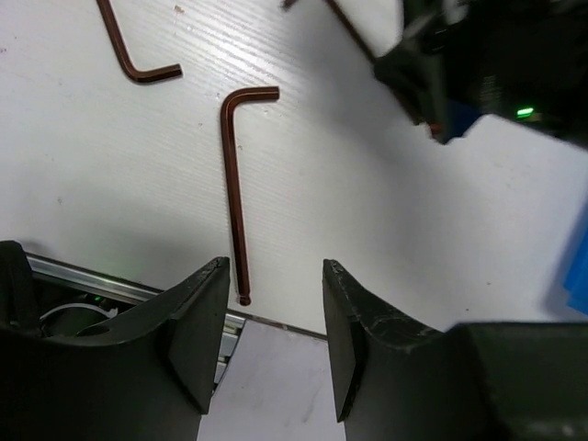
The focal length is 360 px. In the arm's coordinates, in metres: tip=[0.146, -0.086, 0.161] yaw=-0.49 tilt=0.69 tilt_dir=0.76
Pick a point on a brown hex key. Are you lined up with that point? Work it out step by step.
Brown hex key: at (252, 94)
Spot straight below the gripper: (235, 202)
Error right in the picture ≈ 0.016 m
Error up in the picture ≈ 0.083 m
Picture right, in the arm's axes = (cos(yaw), sin(yaw)) = (cos(-0.49), sin(-0.49)) = (0.882, -0.471)
Picture up, in the arm's axes = (-sin(yaw), cos(yaw)) = (0.471, 0.882)
Move = error right × picture right + error up × picture up = 0.016 × (0.882, -0.471) + 0.083 × (0.471, 0.882) = (0.053, 0.066) m
New position = tip + move = (0.146, -0.086) + (0.053, 0.066) = (0.199, -0.020) m
Distance to move = √(0.053² + 0.066²) = 0.085 m
Lined up (within 0.02 m)? 0.085 ≥ 0.02, so no
